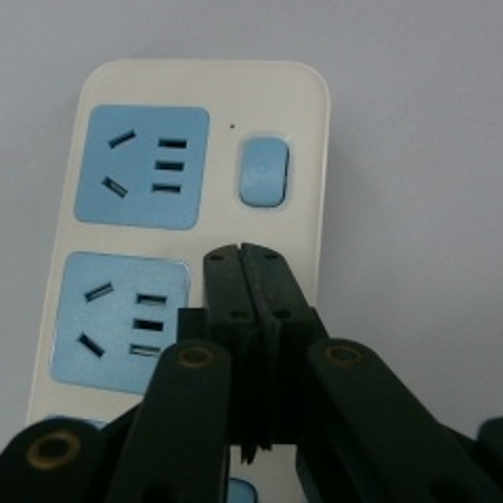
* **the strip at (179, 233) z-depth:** 11.6 centimetres
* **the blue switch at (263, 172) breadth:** 1.1 centimetres
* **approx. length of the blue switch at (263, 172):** 1.8 centimetres
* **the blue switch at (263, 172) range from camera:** 11.4 centimetres
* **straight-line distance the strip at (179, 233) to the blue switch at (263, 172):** 2.6 centimetres
